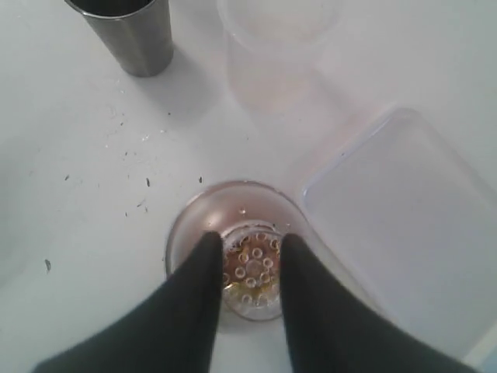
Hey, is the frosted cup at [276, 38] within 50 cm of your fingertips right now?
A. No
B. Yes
B
